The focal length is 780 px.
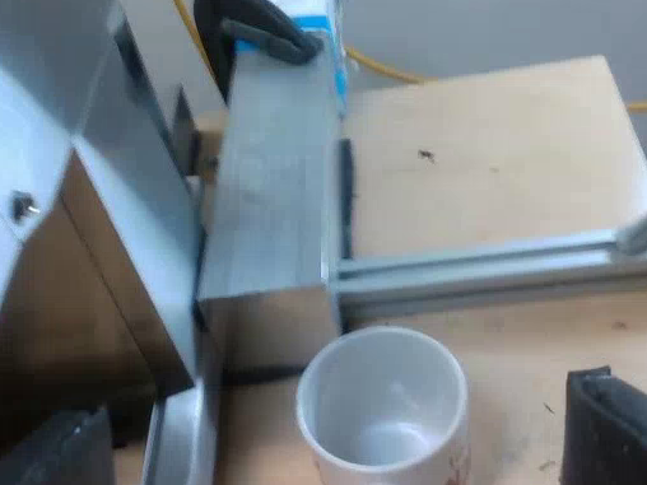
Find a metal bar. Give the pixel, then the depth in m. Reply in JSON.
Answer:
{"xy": [274, 194], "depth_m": 0.507}

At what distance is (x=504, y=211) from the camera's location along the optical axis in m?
0.569

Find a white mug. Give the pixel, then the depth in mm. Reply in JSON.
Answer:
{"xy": [382, 425], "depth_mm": 432}

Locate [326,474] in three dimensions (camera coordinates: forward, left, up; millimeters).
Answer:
(364, -2, -109)

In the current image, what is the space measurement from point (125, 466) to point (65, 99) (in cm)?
19.3

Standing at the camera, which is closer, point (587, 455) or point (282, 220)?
point (587, 455)

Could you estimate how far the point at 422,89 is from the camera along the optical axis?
2.275ft

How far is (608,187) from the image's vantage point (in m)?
0.567

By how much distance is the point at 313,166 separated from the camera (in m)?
0.520

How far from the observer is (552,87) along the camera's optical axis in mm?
661

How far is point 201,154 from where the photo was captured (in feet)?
2.182

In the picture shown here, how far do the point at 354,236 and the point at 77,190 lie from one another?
263 mm

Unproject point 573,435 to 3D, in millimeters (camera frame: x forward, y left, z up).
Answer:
(103, -33, -26)

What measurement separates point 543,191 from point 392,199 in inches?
4.34

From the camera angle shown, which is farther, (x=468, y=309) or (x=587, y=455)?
(x=468, y=309)

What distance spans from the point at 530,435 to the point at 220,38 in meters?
0.408

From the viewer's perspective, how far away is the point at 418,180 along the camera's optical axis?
2.001ft

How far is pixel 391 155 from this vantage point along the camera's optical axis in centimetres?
63.7

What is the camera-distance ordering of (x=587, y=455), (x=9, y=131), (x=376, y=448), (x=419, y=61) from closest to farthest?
(x=587, y=455), (x=9, y=131), (x=376, y=448), (x=419, y=61)
